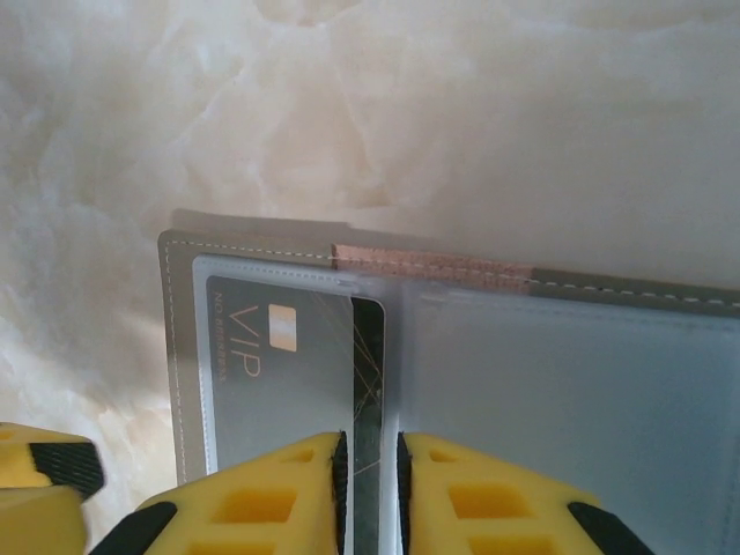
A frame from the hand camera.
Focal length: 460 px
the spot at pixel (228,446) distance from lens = 130 millimetres
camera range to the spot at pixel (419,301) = 93 millimetres
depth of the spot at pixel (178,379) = 145 millimetres
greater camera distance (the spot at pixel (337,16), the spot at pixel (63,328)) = the spot at pixel (63,328)
